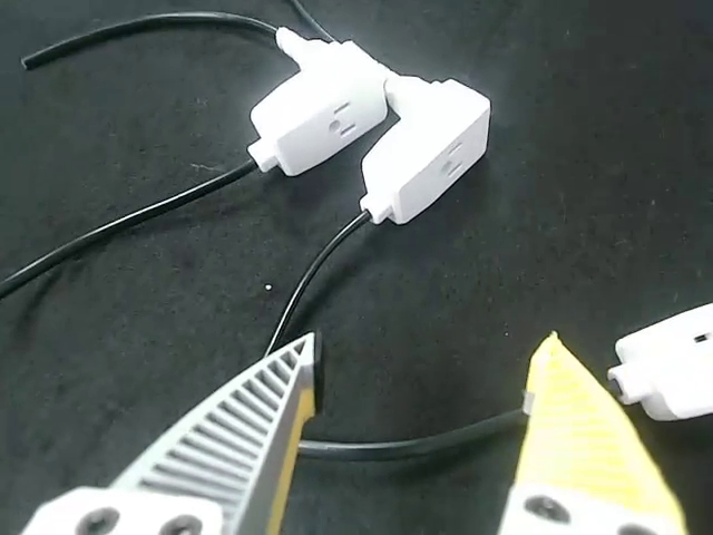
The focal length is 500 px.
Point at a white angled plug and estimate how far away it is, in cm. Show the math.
Pixel: (437, 142)
Endpoints: (403, 223), (446, 81)
Size in pixels = √((446 − 403)² + (223 − 81)²) = 148 px
Actual size ≈ 5.3 cm
Depth = focal length × actual size ÷ size in pixels = 500 × 5.3 ÷ 148 = 17.9 cm
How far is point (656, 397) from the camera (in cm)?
15.1
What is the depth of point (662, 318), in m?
0.176
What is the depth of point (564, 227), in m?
0.190
